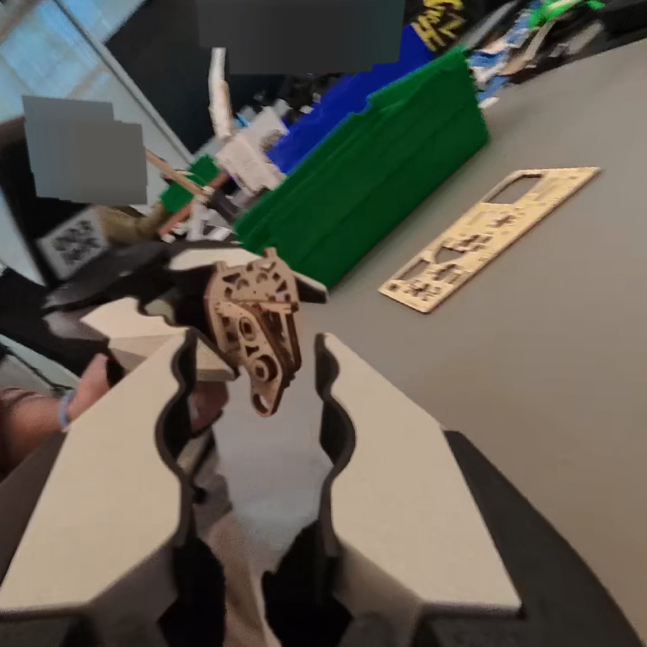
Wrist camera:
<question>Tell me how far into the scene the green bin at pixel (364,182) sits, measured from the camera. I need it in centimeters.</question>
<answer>approximately 53.6 cm</answer>
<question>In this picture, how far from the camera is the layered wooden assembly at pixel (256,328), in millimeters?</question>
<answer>approximately 160 mm</answer>
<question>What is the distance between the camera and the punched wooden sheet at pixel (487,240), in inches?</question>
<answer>approximately 16.2 in</answer>
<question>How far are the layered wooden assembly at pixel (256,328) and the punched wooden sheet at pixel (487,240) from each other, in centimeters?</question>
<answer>approximately 30.3 cm</answer>
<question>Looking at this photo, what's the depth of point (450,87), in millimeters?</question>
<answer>approximately 549 mm</answer>
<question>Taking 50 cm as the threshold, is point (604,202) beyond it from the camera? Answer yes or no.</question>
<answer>no</answer>
